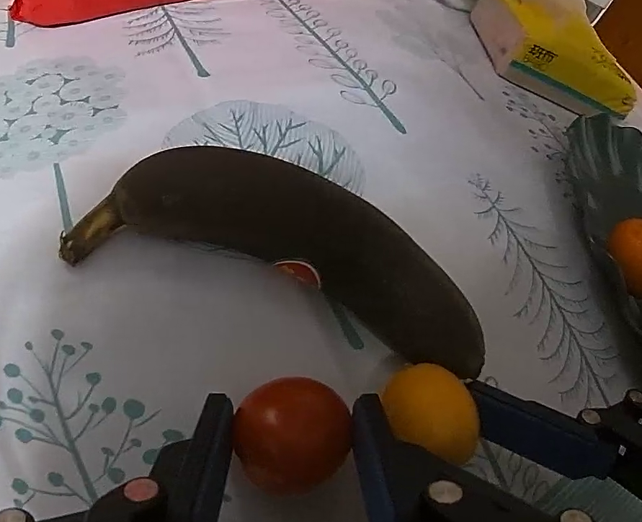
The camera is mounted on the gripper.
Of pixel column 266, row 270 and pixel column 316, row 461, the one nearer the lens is pixel column 316, row 461.
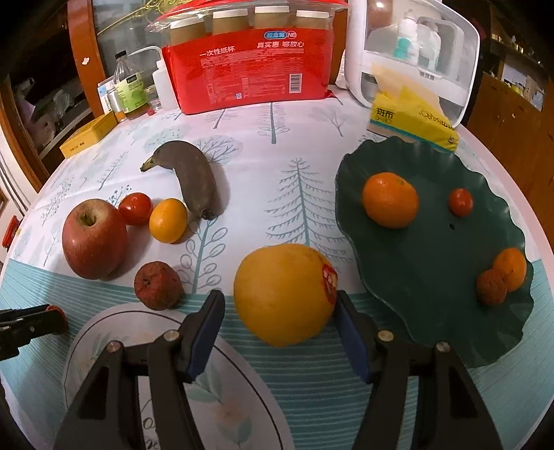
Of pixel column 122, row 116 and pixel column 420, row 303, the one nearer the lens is pixel column 420, row 303.
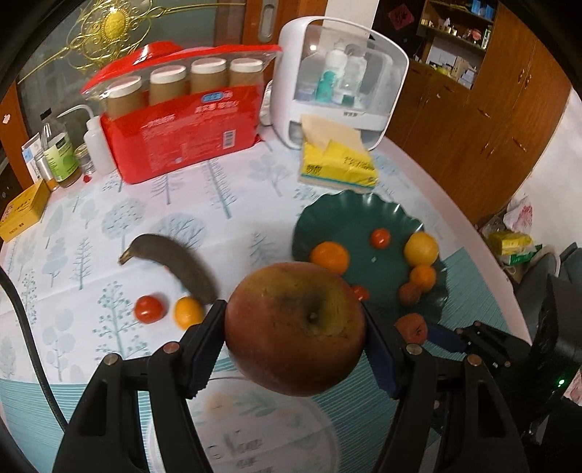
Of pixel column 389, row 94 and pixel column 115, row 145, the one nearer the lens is pixel column 115, row 145.
